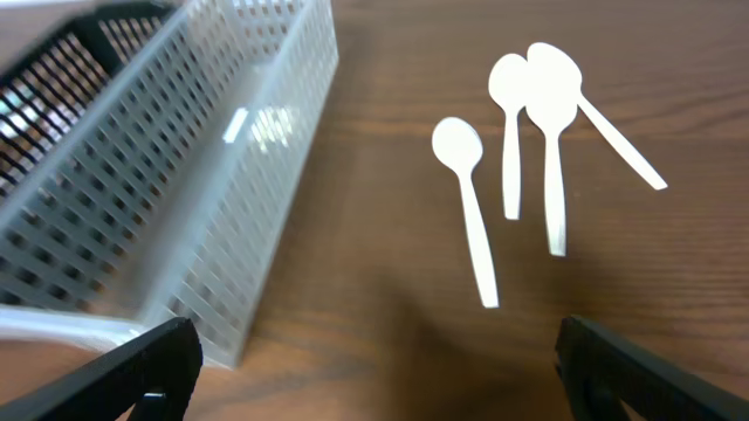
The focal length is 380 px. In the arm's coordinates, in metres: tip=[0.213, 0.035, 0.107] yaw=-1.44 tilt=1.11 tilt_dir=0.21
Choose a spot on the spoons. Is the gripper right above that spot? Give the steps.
Spoons: pixel (515, 140)
Going straight down, the gripper lands: below the image
Gap right in the image ≈ 0.094 m
Gap up in the image ≈ 0.195 m
Image right, in the arm's axes = (cos(yaw), sin(yaw)) = (cos(-1.44), sin(-1.44)) = (0.130, -0.991)
Image up, in the arm's axes = (-sin(yaw), cos(yaw)) = (0.991, 0.130)
Move = gap right * image right + gap up * image up = 0.094 * (0.130, -0.991) + 0.195 * (0.991, 0.130) = (0.205, -0.068) m
Target = tip + move = (0.213, 0.035) + (0.205, -0.068) = (0.418, -0.033) m
Length of the move = sqrt(0.205^2 + (-0.068)^2) = 0.216 m
Lined up (within 0.02 m)? 0.216 >= 0.02, so no
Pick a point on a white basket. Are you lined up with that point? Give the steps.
White basket: pixel (174, 176)
Going straight down, the gripper lands: below the image
Gap right in the image ≈ -0.184 m
Gap up in the image ≈ 0.186 m
Image right, in the arm's axes = (cos(yaw), sin(yaw)) = (cos(-1.44), sin(-1.44)) = (0.130, -0.991)
Image up, in the arm's axes = (-sin(yaw), cos(yaw)) = (0.991, 0.130)
Move = gap right * image right + gap up * image up = -0.184 * (0.130, -0.991) + 0.186 * (0.991, 0.130) = (0.160, 0.207) m
Target = tip + move = (0.213, 0.035) + (0.160, 0.207) = (0.373, 0.242) m
Length of the move = sqrt(0.160^2 + 0.207^2) = 0.262 m
Lined up (within 0.02 m)? 0.262 >= 0.02, so no
